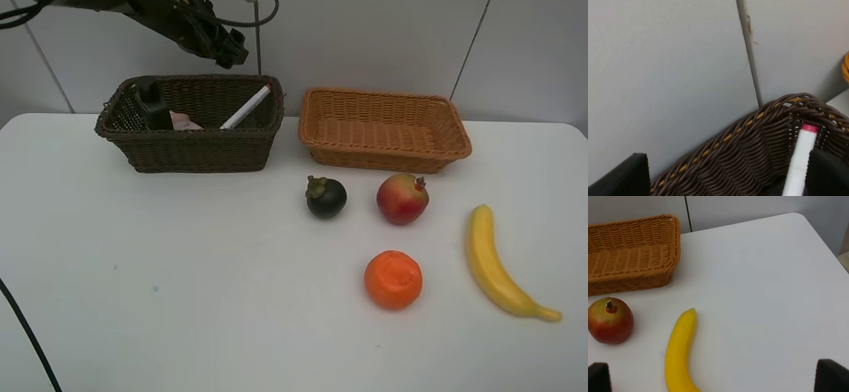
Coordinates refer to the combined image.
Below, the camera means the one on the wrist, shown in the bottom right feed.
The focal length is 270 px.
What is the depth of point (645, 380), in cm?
40.7
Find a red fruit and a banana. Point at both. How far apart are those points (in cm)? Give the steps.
Red fruit: pixel (609, 321), depth ≈ 41.1 cm
Banana: pixel (680, 367), depth ≈ 38.7 cm
Difference across the image ≈ 12.7 cm
Depth difference = 41.1 − 38.7 = 2.4 cm
Total distance = √(difference across the image² + depth difference²) = √(12.7² + 2.4²) = 12.9 cm
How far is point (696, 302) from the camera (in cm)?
50.1
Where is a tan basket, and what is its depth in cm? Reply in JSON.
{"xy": [620, 255], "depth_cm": 62.4}
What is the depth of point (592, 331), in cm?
41.8
